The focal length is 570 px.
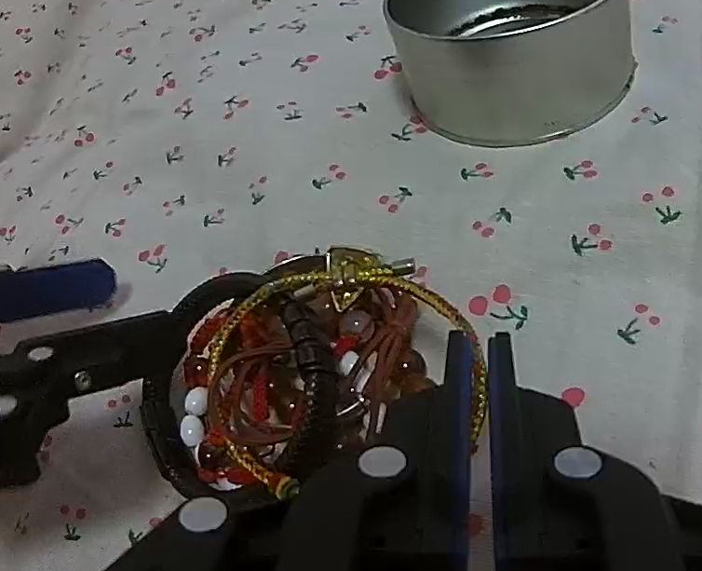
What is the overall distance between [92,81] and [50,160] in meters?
0.078

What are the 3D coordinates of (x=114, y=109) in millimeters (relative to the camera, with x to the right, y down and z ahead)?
(-162, -109, 346)

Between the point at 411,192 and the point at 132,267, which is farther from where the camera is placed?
the point at 132,267

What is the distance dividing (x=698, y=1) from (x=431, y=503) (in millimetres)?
255

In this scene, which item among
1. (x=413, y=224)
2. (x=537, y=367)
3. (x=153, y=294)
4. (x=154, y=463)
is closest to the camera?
(x=537, y=367)

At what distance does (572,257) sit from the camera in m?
0.169

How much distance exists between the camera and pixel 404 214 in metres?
0.205

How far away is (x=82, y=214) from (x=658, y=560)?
305 mm

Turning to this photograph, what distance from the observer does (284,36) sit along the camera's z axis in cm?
30.4

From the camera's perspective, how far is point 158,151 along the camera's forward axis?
0.952 feet

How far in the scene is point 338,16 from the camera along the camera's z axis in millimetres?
302

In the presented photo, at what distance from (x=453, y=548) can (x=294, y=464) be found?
8.5cm

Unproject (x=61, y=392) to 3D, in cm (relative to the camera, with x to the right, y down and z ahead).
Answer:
(-8.1, 3.1, 14.3)

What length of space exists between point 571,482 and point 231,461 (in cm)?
11.3

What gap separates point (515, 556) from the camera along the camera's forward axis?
0.219 feet

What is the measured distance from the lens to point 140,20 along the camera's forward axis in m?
0.402

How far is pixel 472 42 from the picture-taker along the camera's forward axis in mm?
177

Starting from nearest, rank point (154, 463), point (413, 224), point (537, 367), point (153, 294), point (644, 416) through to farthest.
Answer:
point (644, 416), point (537, 367), point (154, 463), point (413, 224), point (153, 294)

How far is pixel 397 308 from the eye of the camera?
0.172 meters

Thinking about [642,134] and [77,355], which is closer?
[77,355]

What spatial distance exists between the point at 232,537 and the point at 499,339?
69 mm

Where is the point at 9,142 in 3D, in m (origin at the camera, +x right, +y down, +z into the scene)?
(-0.277, -0.099, 0.386)
